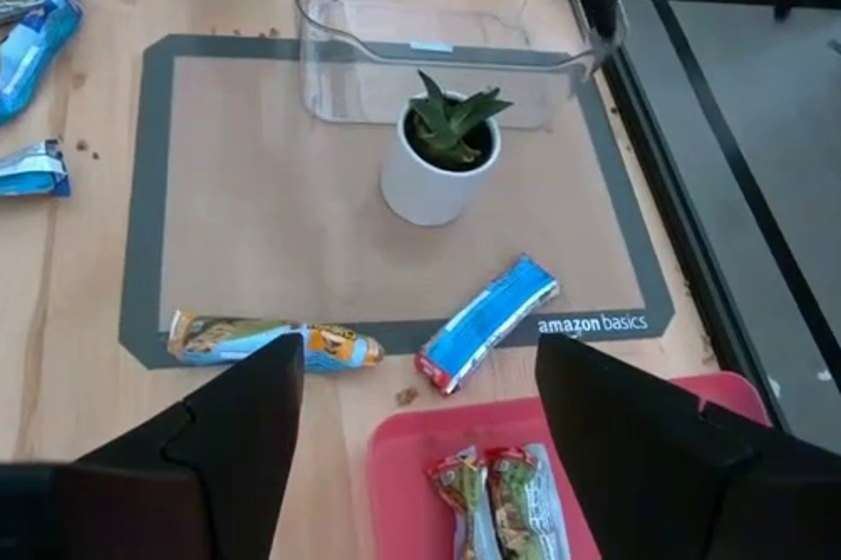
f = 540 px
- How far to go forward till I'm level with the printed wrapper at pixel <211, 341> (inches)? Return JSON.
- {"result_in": 8.0}
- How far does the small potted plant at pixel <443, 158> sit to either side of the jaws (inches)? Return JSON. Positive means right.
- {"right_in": 1.6}
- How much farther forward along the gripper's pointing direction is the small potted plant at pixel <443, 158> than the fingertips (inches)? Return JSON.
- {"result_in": 11.3}
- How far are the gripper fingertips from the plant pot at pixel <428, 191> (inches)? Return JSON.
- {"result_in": 11.4}
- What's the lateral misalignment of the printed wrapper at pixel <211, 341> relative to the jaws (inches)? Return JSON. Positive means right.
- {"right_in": -4.3}
